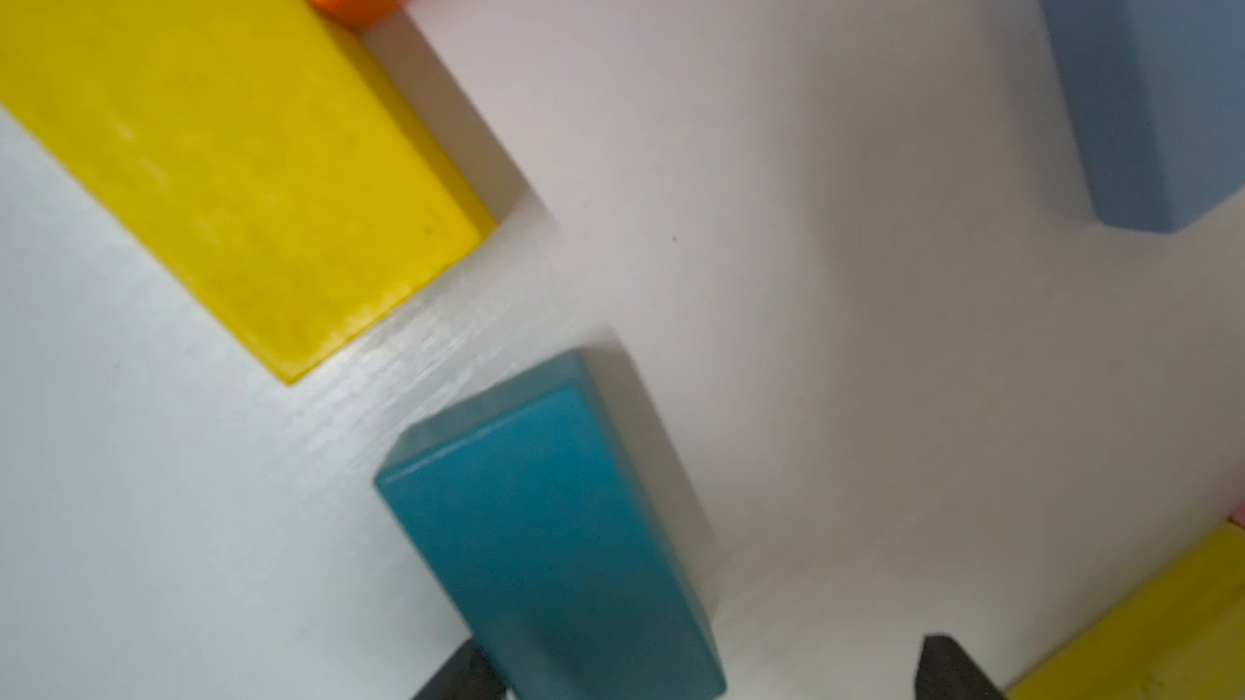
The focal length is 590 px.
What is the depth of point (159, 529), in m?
0.086
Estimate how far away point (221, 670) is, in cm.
9.5
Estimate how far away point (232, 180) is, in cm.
6.8
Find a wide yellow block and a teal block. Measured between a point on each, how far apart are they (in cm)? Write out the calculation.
Wide yellow block: at (172, 75), depth ≈ 6.5 cm
Teal block: at (552, 556), depth ≈ 9.0 cm
Offset across the image ≈ 6.8 cm
Depth offset = 9.0 - 6.5 = 2.5 cm
Total distance = √(offset across the image² + depth offset²) = √(6.8² + 2.5²) = 7.2 cm
